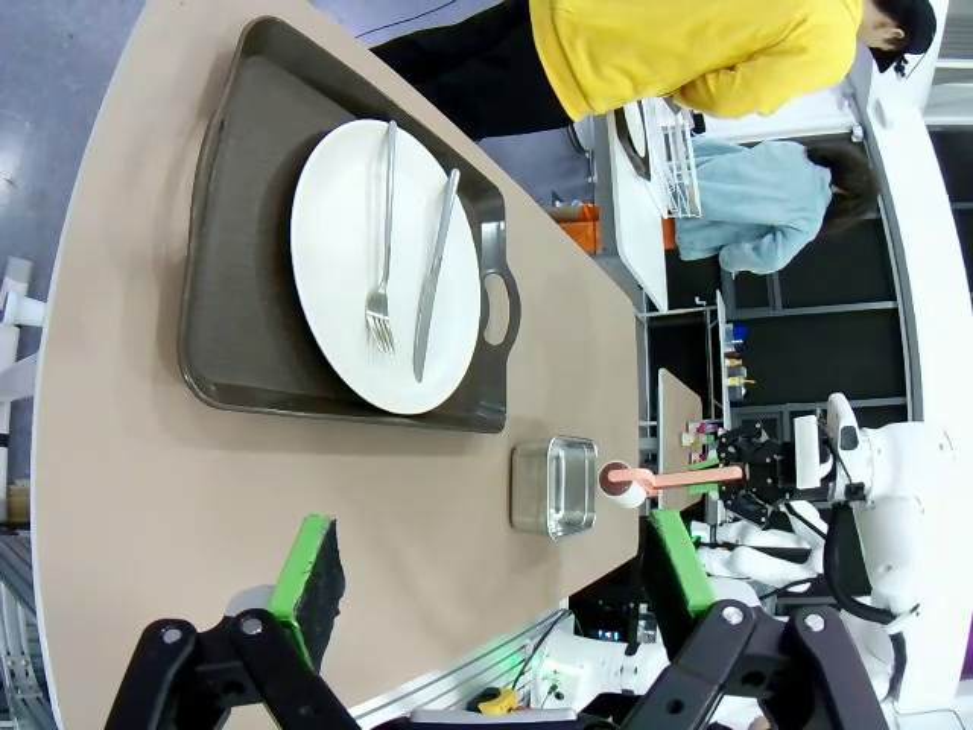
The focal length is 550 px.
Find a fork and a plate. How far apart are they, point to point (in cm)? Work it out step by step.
Fork: pixel (376, 304), depth ≈ 44.4 cm
Plate: pixel (339, 196), depth ≈ 40.7 cm
Offset across the image ≈ 8.6 cm
Depth offset = 44.4 - 40.7 = 3.7 cm
Distance = sqrt(offset across the image^2 + depth offset^2) = sqrt(8.6^2 + 3.7^2) = 9.4 cm
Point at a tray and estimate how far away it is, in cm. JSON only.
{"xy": [251, 358], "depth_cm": 34.4}
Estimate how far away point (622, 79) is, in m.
0.960
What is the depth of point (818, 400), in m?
4.024
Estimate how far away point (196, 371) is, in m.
0.301
